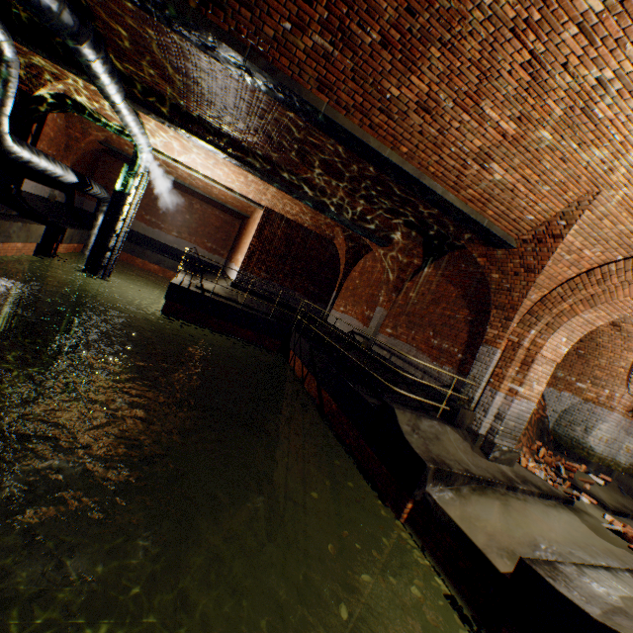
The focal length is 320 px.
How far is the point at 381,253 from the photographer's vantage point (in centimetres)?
1202

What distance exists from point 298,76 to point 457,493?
6978 millimetres

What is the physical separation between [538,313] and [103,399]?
1334cm

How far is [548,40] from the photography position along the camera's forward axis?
2.96m

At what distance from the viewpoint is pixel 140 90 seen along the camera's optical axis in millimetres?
7738

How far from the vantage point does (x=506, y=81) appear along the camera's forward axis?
11.7 feet

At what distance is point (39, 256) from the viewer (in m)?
12.2

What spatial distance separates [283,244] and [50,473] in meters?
11.4

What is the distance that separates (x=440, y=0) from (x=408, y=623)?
7.87m

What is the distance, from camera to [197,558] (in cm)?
743

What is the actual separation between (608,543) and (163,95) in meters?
13.0

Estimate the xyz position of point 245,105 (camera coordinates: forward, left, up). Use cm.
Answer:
(671, 150, 448)

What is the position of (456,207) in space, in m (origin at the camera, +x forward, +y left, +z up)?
(5.98, -2.65, 2.07)

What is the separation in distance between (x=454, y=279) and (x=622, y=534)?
6.53 meters

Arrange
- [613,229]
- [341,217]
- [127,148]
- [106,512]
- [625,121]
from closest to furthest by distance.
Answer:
[625,121], [613,229], [106,512], [341,217], [127,148]

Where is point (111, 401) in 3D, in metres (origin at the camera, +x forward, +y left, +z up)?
(11.23, 7.28, -3.00)

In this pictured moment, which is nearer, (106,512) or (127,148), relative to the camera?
(106,512)

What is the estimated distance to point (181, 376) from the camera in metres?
12.5

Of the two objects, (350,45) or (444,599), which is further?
(444,599)

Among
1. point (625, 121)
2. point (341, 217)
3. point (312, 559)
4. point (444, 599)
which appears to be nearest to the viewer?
point (625, 121)

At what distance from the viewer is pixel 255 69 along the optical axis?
4516mm

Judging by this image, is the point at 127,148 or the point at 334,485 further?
the point at 127,148

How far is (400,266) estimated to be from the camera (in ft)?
36.6
